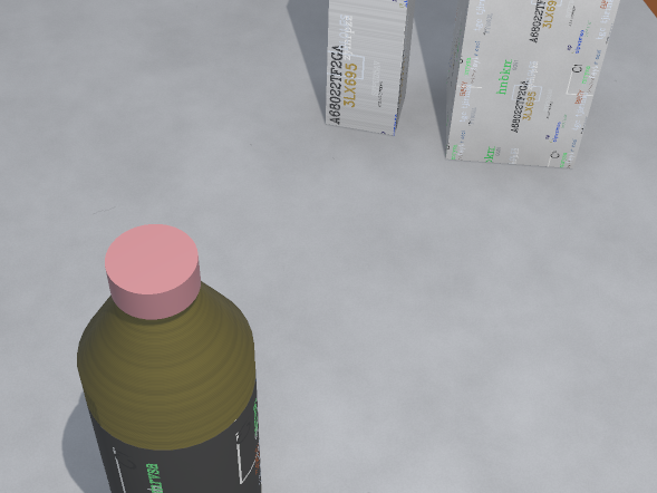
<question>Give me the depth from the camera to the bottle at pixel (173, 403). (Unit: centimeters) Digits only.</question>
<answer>35.9</answer>
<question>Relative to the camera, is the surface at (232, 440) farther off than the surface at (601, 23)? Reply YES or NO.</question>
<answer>NO</answer>
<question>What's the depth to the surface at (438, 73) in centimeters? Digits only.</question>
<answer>66.7</answer>
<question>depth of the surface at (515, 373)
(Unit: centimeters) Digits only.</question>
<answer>51.8</answer>
